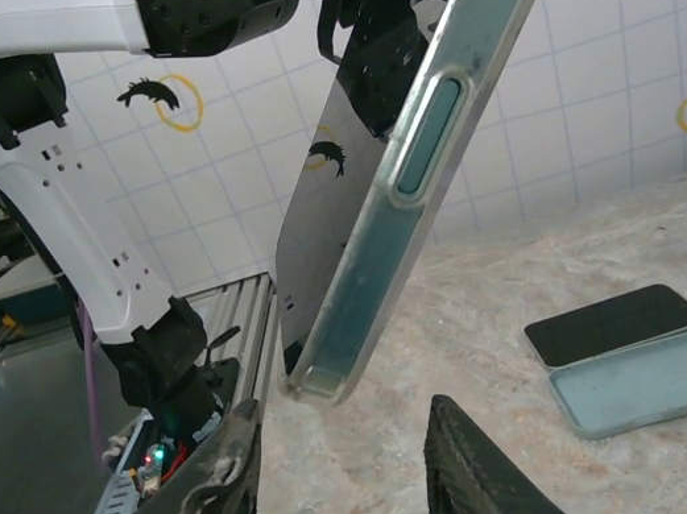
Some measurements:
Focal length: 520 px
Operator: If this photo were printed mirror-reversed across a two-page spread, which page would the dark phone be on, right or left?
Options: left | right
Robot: left
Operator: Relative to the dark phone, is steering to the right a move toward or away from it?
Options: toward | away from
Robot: toward
